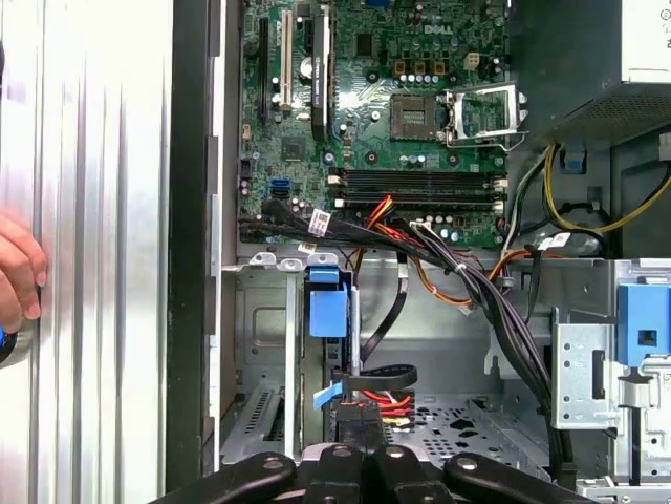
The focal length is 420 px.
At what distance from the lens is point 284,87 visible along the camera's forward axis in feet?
1.20

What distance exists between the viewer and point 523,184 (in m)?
0.38

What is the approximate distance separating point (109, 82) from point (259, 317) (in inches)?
10.43

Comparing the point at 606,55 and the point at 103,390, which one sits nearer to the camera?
the point at 606,55

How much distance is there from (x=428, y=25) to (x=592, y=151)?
19.5 cm

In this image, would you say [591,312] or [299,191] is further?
[299,191]

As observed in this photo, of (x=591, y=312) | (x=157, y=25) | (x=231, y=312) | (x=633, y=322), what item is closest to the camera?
(x=633, y=322)

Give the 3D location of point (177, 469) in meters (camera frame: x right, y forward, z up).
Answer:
(-0.082, 0.217, -0.112)

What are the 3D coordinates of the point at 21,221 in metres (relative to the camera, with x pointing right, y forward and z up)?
(-0.294, 0.388, 0.033)

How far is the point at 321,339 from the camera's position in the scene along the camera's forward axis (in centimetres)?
24.1

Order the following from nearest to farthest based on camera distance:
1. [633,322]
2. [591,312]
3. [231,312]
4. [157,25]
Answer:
[633,322] < [591,312] < [231,312] < [157,25]

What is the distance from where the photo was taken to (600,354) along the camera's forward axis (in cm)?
23.7

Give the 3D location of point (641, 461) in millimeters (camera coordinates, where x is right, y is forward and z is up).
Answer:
(179, 240, -120)

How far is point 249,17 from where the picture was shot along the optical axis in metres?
0.38

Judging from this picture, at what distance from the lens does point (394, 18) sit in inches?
14.99

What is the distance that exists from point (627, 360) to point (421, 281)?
168 millimetres

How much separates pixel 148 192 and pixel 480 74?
12.91 inches

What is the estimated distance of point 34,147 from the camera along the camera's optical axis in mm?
389

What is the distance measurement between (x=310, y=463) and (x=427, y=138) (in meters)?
0.33

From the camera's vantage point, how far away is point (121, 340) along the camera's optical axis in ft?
1.28

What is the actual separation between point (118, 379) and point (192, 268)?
0.24 m

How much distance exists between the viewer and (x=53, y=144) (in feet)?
1.28
